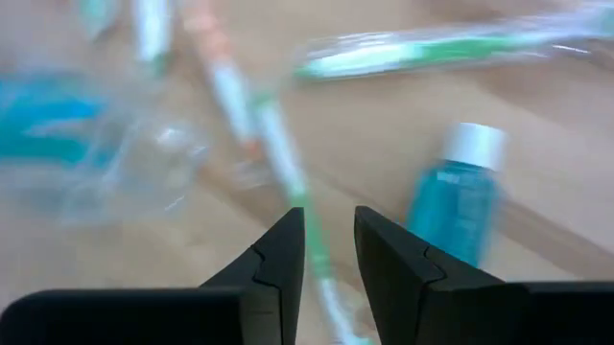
In a 180-degree rotated copy of this photo, is the gripper to the right of the small blue bottle seen at 453,210?
yes

Were the small blue bottle seen at 453,210 exchanged with an item placed at the very middle of the picture, in which direction, right or left, would the item be carried?
right

